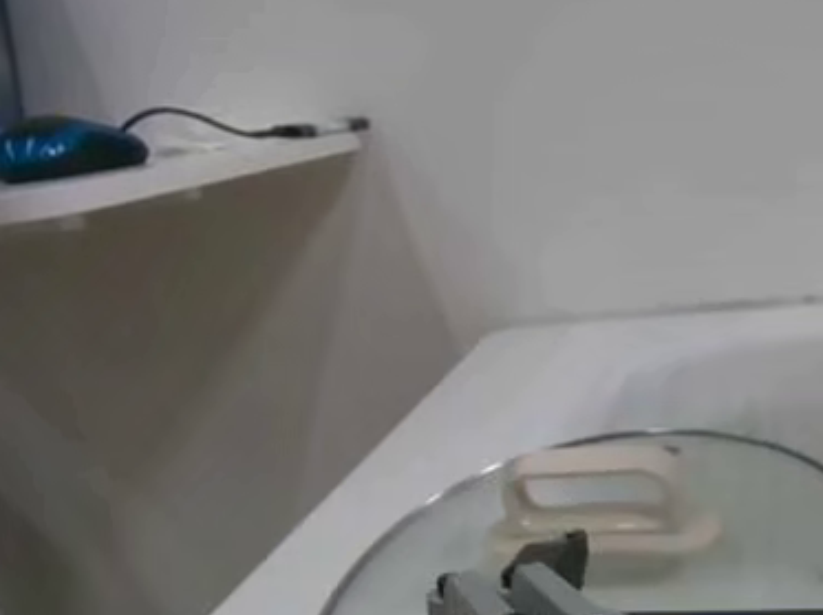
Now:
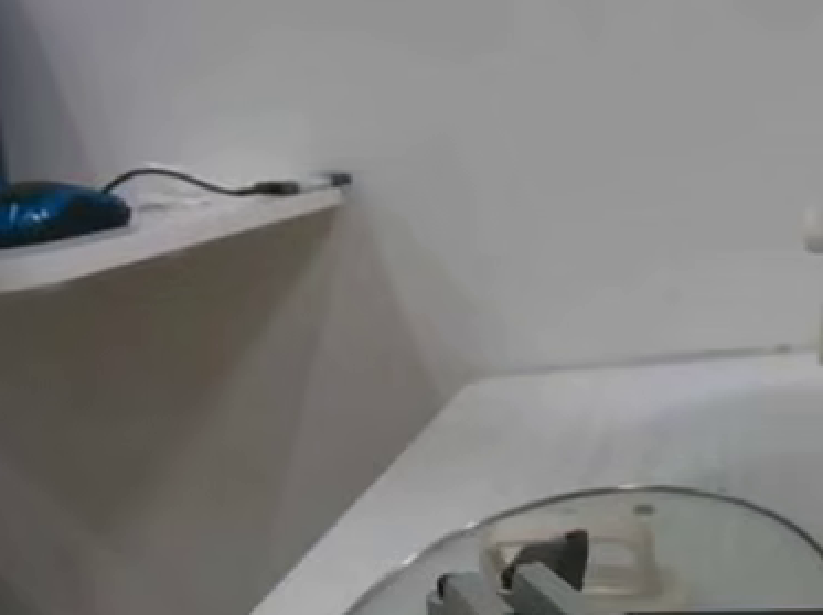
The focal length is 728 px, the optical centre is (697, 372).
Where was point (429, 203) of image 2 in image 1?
[448, 148]
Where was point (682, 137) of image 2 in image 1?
[707, 76]
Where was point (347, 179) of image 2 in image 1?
[365, 124]
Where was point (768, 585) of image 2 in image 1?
[798, 524]
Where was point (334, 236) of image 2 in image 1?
[352, 182]
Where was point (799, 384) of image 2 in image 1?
out of view
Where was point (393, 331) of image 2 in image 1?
[414, 281]
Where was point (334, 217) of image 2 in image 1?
[352, 162]
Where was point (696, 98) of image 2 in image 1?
[721, 33]
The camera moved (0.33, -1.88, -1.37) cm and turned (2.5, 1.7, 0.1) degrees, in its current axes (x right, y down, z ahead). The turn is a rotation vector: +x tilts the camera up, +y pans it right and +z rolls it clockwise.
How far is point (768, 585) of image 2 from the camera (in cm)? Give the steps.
Same point in image 1: (798, 524)
Lens distortion: small
Without the rotation = (798, 524) rotated by (-2.5, -1.7, -0.1) degrees = (777, 557)
Shift in y = 557 - 585 = -28 px
Pixels from centre = 557 - 372 = 185 px
Depth = (focal length * move down - pixels from centre * move ahead) / shift = (728 * (-1.88) - 185 * (-1.37)) / (-28) = (-1368.64 - (-253.45)) / (-28) = -1115.19 / (-28) = 39.8 cm
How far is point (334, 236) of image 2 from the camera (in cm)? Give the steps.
Same point in image 1: (352, 182)
Lens distortion: small
Without the rotation = (352, 182) rotated by (-2.5, -1.7, -0.1) degrees = (329, 214)
Shift in y = 214 - 236 = -22 px
Pixels from centre = 214 - 372 = -158 px
Depth = (focal length * move down - pixels from centre * move ahead) / shift = (728 * (-1.88) - (-158) * (-1.37)) / (-22) = (-1368.64 - 216.46) / (-22) = -1585.1 / (-22) = 72.0 cm
